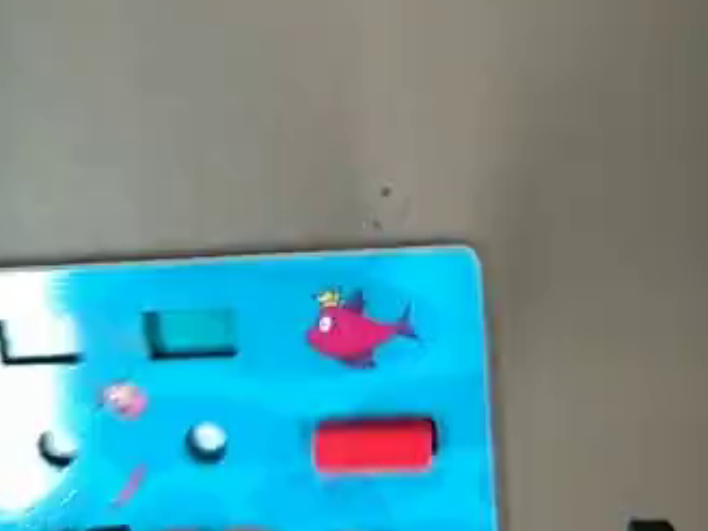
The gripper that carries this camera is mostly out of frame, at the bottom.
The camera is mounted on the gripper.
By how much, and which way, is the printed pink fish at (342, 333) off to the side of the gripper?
left: 0.017 meters
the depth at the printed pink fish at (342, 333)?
0.227 meters
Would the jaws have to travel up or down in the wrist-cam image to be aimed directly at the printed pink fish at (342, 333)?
up
